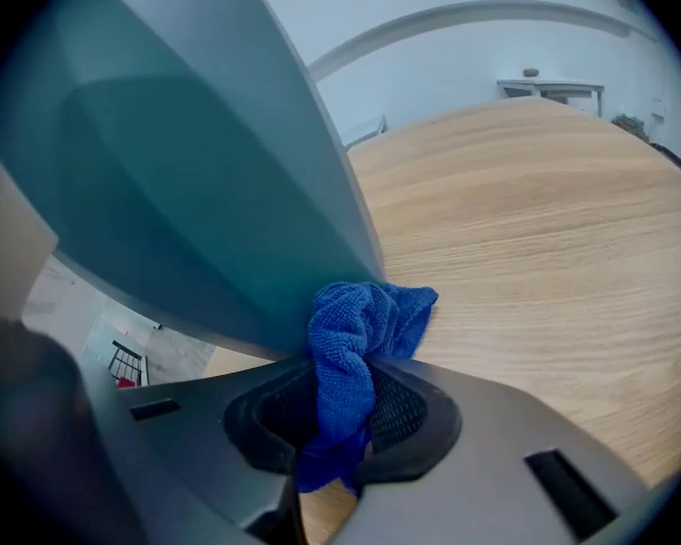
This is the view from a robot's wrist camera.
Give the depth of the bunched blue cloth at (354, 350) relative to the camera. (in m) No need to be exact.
The bunched blue cloth at (354, 350) sits about 0.07 meters away.

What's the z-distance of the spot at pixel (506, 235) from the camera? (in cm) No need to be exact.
Roughly 12 centimeters from the viewpoint.

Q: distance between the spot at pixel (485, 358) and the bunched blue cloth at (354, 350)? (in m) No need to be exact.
Straight line: 0.09 meters.

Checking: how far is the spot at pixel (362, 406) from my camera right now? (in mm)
Around 70 millimeters.

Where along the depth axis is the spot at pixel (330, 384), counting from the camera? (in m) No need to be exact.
Its depth is about 0.07 meters.

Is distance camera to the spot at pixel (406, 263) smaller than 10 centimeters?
No.

